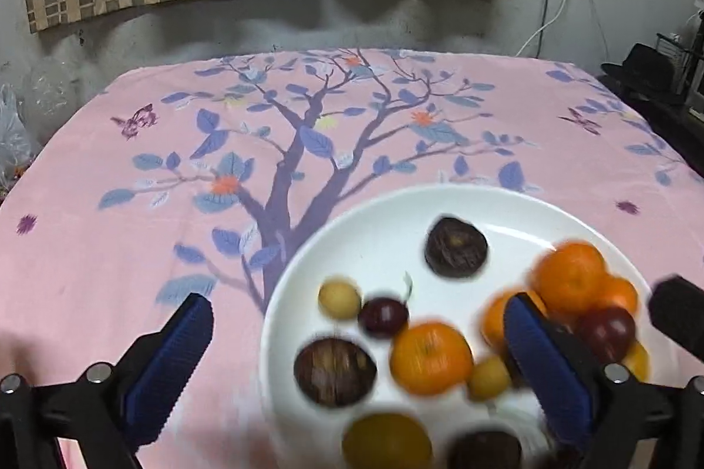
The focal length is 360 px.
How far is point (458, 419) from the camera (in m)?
0.162
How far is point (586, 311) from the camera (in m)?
0.161
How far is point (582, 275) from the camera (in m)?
0.166
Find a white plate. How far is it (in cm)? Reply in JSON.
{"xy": [392, 214], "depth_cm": 25.3}
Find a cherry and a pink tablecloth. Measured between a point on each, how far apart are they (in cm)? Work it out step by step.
Cherry: pixel (384, 315), depth ≈ 18.6 cm
Pink tablecloth: pixel (128, 223), depth ≈ 26.2 cm
Offset in the image plane ≈ 21.3 cm
Depth offset = 26.2 − 18.6 = 7.6 cm
Distance = √(offset in the image plane² + depth offset²) = √(21.3² + 7.6²) = 22.6 cm
